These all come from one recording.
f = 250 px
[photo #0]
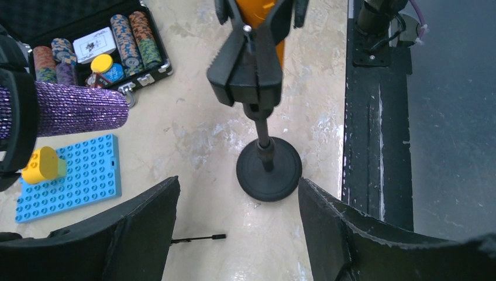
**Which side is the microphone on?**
left

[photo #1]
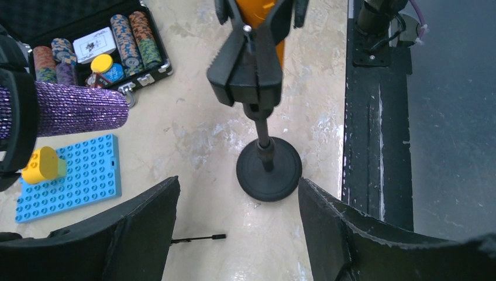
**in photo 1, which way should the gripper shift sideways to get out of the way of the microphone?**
right

